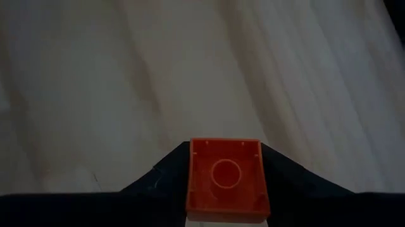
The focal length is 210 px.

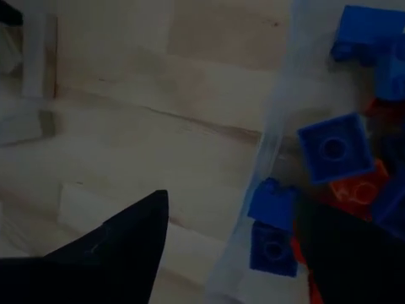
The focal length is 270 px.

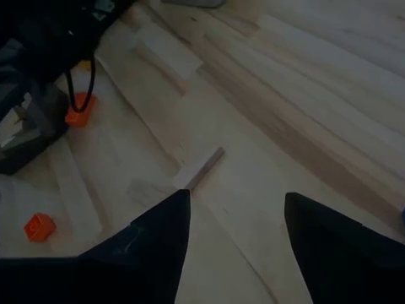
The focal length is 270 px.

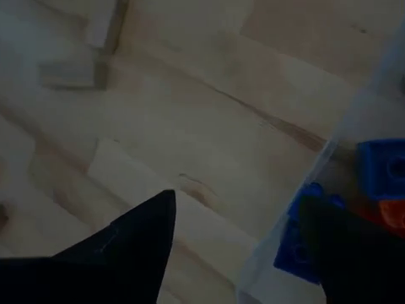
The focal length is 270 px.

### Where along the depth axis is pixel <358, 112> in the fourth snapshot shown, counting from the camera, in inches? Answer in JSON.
{"estimate_in": 7.5}

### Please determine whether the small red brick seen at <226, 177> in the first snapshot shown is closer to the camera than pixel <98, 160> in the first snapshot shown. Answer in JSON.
{"estimate": true}

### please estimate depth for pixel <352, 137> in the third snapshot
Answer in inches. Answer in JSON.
{"estimate_in": 11.2}

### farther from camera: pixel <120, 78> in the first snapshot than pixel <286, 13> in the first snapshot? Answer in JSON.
{"estimate": false}

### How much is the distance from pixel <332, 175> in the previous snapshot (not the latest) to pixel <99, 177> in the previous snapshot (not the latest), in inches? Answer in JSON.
{"estimate_in": 13.3}

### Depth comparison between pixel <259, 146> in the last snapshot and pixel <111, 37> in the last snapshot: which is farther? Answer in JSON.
{"estimate": "pixel <111, 37> in the last snapshot"}

